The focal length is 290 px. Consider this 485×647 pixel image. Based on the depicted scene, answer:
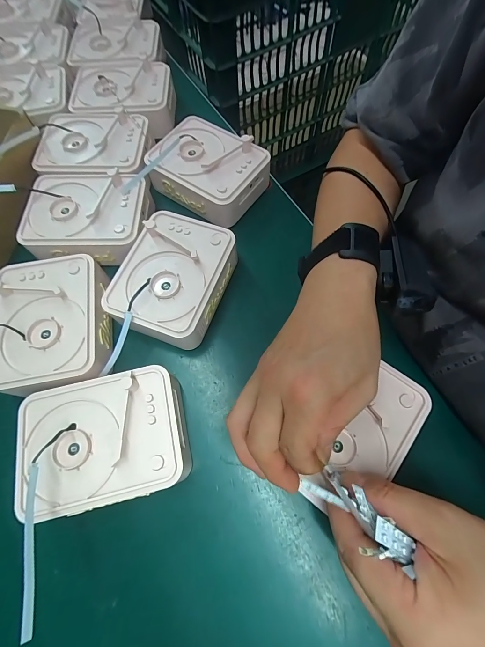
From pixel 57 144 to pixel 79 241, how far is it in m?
0.148

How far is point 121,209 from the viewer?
31.5 centimetres

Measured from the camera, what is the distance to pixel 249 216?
14.02 inches

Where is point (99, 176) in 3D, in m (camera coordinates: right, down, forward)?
(-0.162, -0.166, 0.332)

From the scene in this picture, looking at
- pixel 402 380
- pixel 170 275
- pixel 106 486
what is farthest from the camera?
pixel 170 275

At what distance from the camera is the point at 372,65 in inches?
25.48

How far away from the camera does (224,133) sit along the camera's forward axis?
35.3 cm

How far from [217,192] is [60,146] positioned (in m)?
0.203

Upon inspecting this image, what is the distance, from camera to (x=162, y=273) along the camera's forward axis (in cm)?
28.5

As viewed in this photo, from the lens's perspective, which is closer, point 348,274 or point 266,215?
point 348,274

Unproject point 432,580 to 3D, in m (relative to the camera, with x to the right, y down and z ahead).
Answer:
(0.093, 0.127, 0.145)

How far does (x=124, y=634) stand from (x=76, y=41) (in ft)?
2.261

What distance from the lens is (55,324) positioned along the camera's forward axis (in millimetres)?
269

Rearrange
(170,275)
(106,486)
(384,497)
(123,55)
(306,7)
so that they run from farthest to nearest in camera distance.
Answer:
(306,7) → (123,55) → (170,275) → (106,486) → (384,497)

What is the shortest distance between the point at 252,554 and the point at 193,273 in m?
0.251

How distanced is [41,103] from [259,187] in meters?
0.302

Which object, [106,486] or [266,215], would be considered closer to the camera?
[106,486]

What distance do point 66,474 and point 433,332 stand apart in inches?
12.81

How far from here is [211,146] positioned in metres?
0.348

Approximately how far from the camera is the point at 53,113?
1.217ft

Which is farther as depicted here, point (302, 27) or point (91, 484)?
point (302, 27)

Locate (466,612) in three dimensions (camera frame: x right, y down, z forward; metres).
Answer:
(0.102, 0.132, 0.134)

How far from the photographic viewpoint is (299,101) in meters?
0.633
